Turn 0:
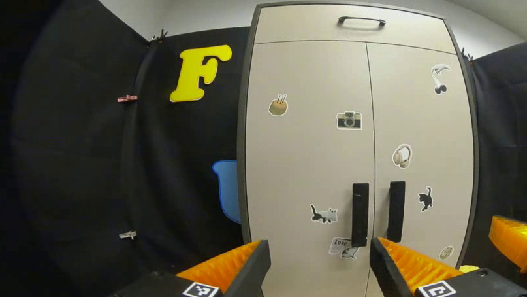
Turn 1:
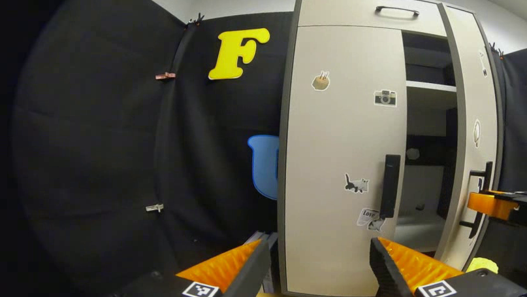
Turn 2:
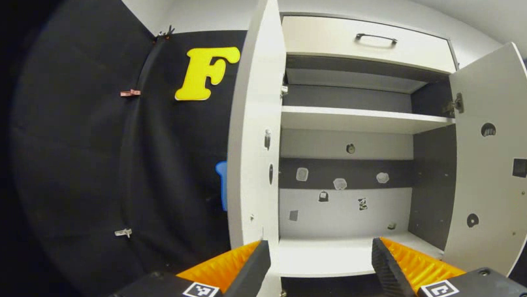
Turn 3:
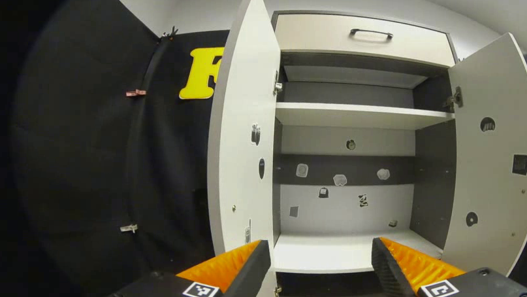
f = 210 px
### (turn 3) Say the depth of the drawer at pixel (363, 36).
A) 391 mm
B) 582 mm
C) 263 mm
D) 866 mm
A

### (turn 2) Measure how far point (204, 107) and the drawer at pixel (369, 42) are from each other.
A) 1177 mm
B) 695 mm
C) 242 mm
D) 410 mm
B

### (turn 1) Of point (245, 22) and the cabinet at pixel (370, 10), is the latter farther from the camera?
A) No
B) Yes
A

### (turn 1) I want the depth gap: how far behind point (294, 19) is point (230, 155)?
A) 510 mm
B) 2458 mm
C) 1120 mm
A

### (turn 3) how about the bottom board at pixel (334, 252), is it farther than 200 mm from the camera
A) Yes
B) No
A

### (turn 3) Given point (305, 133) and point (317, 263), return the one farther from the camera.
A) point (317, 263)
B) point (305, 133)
B

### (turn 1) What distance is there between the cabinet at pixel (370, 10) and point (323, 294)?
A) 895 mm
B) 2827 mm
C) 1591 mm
A

